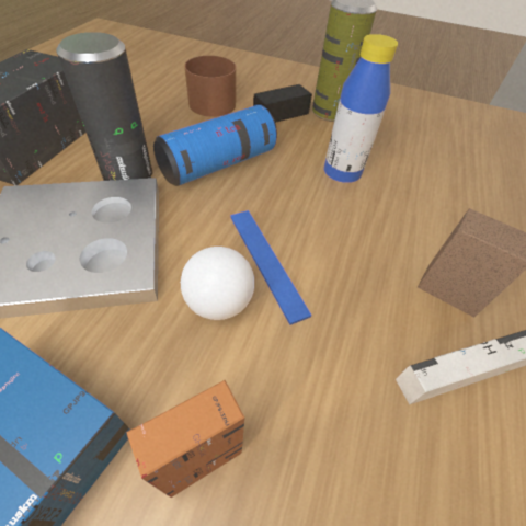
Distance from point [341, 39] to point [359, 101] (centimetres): 13.0
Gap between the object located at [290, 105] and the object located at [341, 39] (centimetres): 0.5
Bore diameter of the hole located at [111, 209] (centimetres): 3.6
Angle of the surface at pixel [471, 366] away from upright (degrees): 90
